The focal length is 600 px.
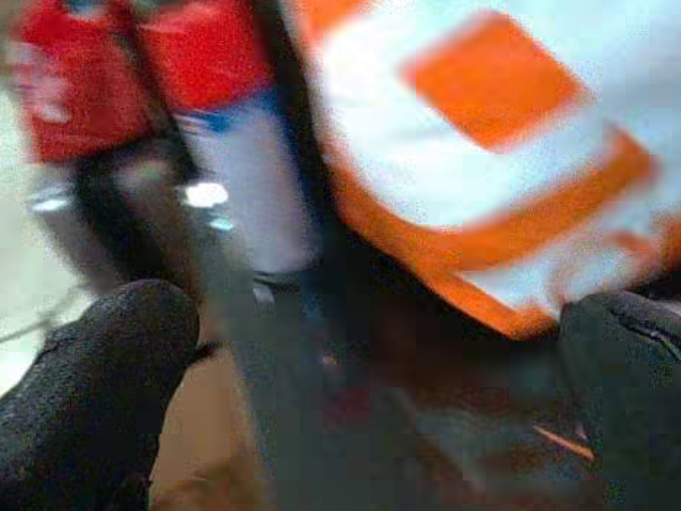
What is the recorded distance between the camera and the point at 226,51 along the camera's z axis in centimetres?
35.9

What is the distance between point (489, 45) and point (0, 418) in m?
0.25

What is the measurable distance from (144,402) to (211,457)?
0.80 meters

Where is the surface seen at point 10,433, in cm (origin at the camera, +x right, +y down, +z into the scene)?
(-3.5, 1.9, 6.1)

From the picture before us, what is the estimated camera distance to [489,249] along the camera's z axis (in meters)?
0.32

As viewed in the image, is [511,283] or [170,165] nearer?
[511,283]

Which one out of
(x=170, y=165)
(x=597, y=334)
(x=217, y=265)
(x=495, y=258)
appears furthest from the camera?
(x=170, y=165)

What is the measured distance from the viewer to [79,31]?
2.981 feet

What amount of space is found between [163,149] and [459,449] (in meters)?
0.79

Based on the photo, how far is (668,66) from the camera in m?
0.28

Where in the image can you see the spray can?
(245, 171)

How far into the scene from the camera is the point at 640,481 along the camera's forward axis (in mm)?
77

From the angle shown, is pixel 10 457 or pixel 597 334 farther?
pixel 597 334

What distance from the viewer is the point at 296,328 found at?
424 millimetres

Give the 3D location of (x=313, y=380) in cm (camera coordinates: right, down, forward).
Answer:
(-1.8, 8.2, 38.5)

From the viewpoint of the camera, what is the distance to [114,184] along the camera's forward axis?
3.107ft

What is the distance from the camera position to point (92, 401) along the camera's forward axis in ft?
0.22

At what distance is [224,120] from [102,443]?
330mm
